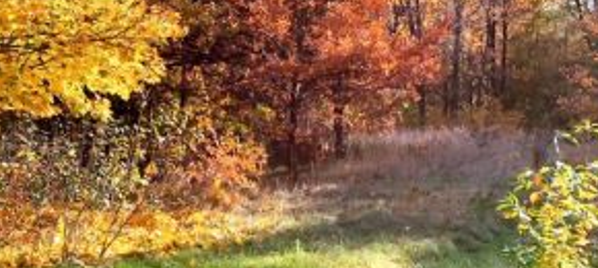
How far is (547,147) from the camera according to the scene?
17.9 metres

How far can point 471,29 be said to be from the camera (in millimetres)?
31564

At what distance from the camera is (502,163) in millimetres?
16477

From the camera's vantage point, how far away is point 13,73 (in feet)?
30.9

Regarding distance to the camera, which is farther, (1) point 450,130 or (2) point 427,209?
(1) point 450,130

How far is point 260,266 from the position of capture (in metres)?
8.97

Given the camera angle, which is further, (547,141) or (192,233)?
(547,141)

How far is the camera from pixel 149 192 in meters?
10.3

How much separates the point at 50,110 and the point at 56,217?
1157mm

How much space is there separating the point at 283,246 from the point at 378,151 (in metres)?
8.11

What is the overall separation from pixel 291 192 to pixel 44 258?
589 cm

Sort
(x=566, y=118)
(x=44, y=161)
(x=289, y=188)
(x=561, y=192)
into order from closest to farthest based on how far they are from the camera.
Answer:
(x=561, y=192)
(x=44, y=161)
(x=289, y=188)
(x=566, y=118)

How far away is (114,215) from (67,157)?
0.78 metres

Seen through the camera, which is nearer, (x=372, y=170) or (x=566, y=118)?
(x=372, y=170)

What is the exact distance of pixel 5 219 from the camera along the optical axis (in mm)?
8611

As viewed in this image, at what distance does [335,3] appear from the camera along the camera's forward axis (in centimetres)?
1564

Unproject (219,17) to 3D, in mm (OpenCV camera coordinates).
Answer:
(-1355, -1992, 15805)

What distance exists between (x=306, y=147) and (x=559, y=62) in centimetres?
1098

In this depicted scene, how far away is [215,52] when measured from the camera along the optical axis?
15.9 meters

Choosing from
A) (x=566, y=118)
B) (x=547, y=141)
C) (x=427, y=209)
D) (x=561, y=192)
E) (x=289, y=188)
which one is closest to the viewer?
(x=561, y=192)

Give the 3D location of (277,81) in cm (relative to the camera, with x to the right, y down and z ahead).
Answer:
(-36, -89, 1551)

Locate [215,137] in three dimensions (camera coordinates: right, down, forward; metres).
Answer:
(-1.17, 0.05, 12.89)

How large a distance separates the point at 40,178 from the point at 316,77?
709cm
